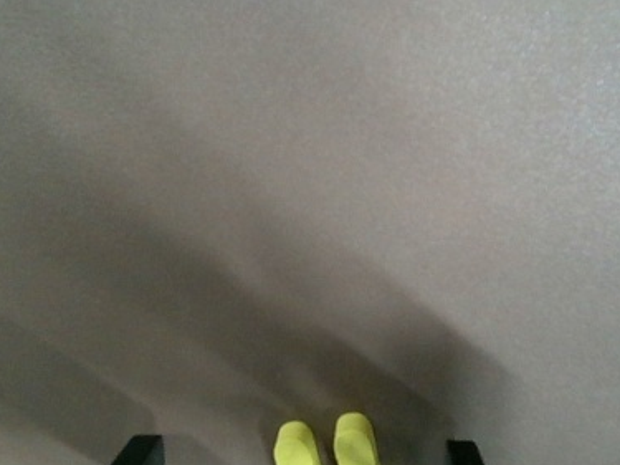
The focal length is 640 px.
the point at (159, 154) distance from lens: 13.4 cm
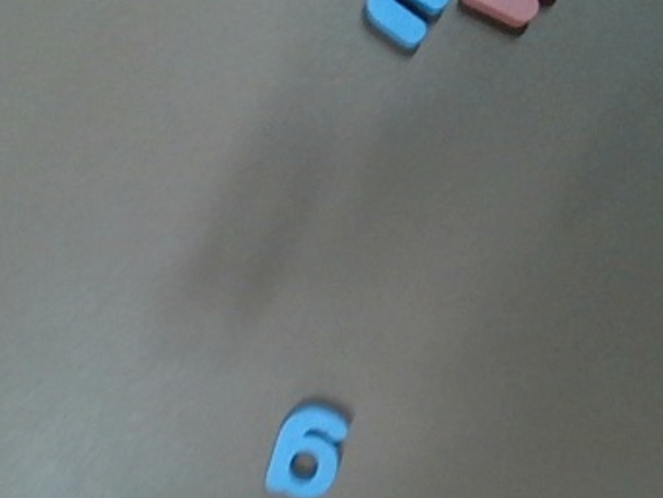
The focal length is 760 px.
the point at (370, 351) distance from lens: 26.9 cm
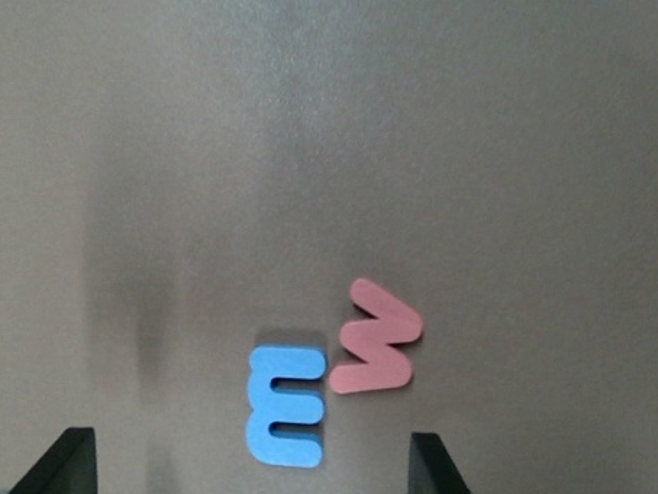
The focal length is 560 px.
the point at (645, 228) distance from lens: 17.8 cm
